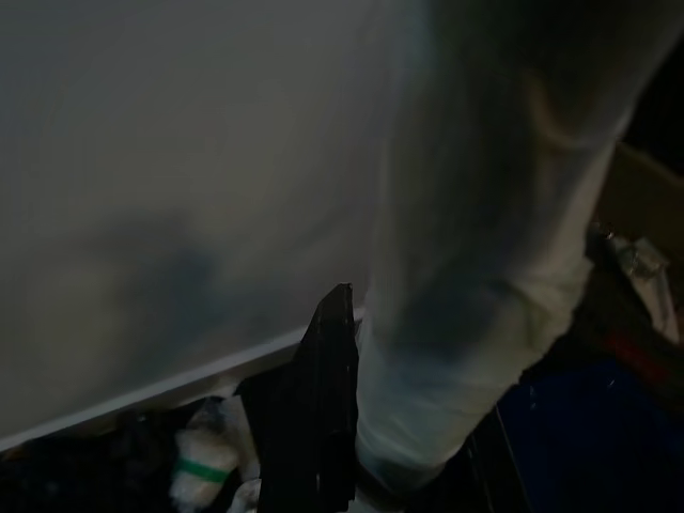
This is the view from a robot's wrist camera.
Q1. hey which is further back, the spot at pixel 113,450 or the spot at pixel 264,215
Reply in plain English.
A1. That would be the spot at pixel 113,450.

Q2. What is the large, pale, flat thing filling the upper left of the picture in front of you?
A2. A plain pale panel or surface

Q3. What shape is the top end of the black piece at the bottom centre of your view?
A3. It narrows upward to a blunt point.

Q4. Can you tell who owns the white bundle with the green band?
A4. No, the photo can't show that.

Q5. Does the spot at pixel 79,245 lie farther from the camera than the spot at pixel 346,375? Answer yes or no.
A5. yes

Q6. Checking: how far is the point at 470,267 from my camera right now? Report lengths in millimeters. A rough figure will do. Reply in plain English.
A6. Around 52 millimeters.

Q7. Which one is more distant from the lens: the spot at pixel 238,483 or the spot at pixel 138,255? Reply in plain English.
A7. The spot at pixel 238,483 is further away.

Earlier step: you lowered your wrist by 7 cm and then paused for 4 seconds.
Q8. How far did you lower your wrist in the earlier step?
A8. 7 cm

